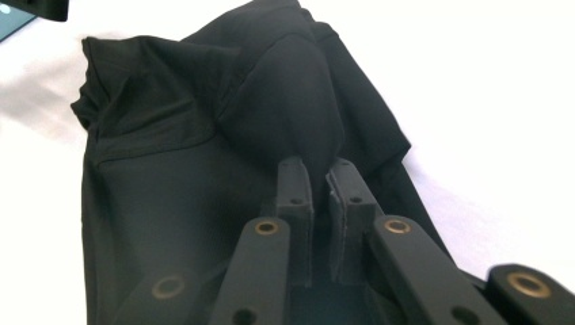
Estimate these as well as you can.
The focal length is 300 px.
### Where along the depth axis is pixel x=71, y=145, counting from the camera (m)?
about 0.236 m

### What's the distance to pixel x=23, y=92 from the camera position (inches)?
about 11.3 in

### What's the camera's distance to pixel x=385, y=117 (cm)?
about 16.3 cm

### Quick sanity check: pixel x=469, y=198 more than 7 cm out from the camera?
yep

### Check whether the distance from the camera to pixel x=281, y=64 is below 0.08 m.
nope

